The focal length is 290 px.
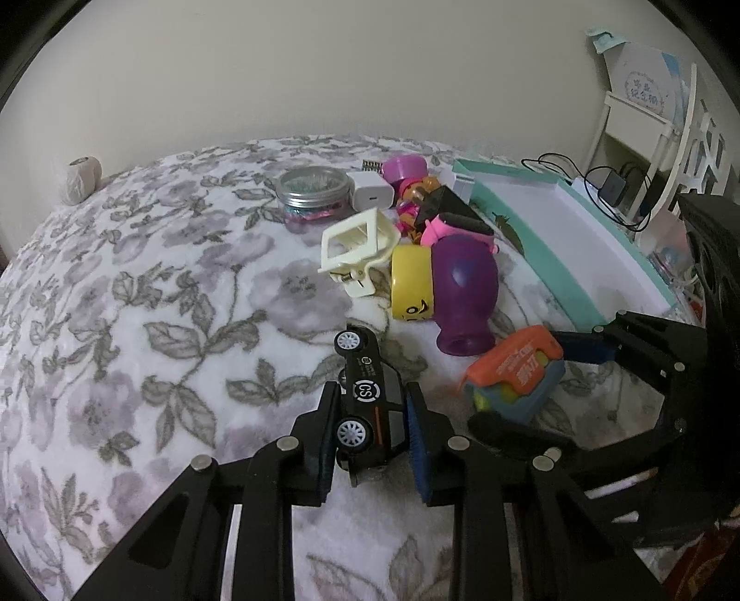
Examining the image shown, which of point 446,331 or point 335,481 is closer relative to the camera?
point 335,481

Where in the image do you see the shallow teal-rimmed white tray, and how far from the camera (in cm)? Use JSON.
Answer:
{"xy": [546, 217], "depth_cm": 30.8}

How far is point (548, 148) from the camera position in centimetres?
49.1

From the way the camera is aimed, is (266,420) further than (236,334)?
No

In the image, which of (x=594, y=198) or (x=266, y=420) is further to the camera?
(x=594, y=198)

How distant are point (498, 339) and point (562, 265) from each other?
94 mm

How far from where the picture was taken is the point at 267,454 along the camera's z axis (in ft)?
0.24

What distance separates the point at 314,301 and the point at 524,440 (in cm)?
14.8

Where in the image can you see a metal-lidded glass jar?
(312, 194)

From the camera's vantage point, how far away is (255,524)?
0.05 metres

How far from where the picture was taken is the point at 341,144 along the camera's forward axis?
1.308ft

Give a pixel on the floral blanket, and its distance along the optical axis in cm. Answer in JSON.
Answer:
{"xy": [139, 287], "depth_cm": 18.2}

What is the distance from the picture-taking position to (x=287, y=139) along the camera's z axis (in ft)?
1.34

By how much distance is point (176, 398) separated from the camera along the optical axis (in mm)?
133

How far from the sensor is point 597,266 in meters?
0.26

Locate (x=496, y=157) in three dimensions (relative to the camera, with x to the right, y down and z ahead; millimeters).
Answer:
(254, -320, 459)

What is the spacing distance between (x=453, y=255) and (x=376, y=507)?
0.14m

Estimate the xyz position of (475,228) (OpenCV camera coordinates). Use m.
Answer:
(0.074, -0.062, 0.180)

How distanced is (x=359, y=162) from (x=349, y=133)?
16.6 cm

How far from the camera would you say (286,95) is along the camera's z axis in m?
0.39

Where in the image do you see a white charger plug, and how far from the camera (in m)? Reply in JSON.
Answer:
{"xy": [373, 192], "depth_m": 0.252}
